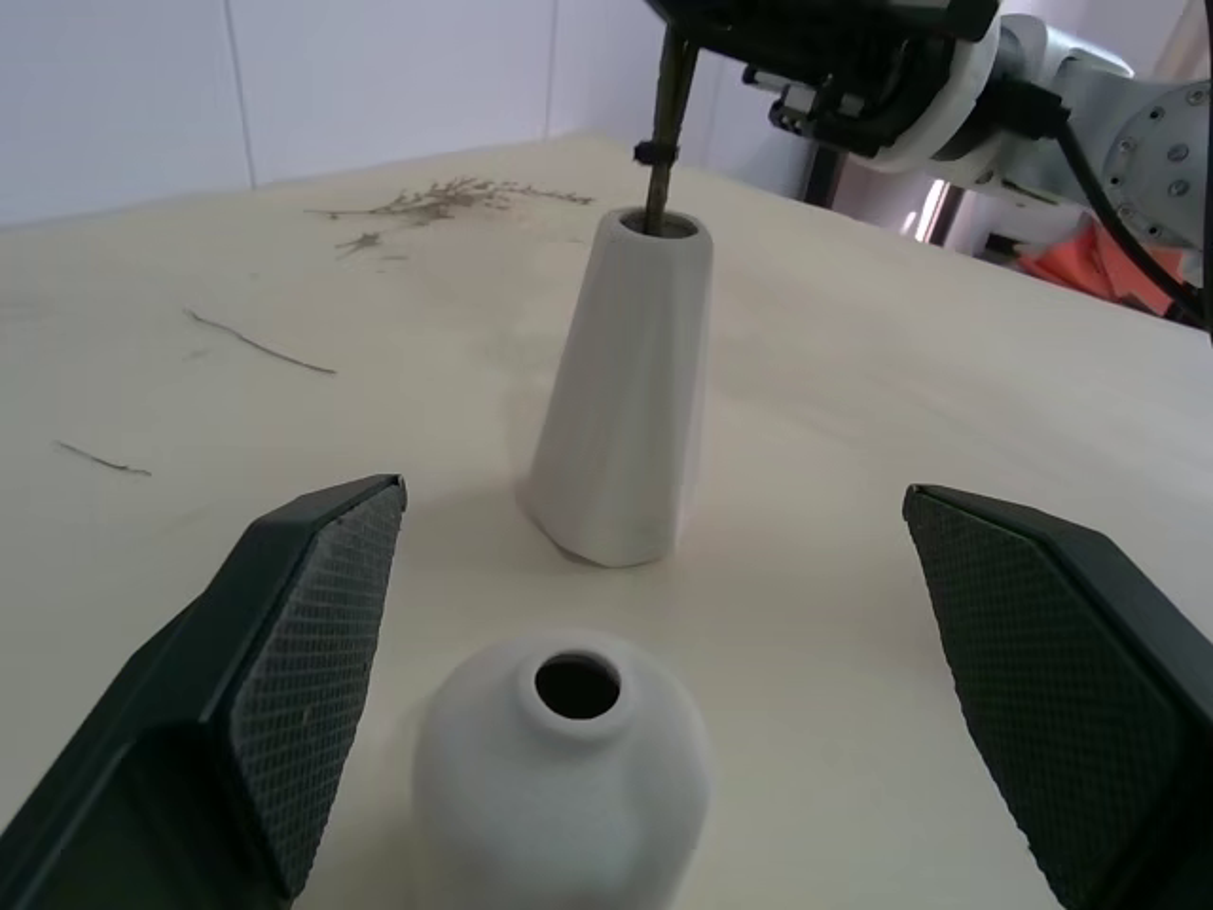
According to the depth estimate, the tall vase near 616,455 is 11.3 inches from the camera.
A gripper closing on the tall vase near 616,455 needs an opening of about 2.2 inches.
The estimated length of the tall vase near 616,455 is 5.5 inches.
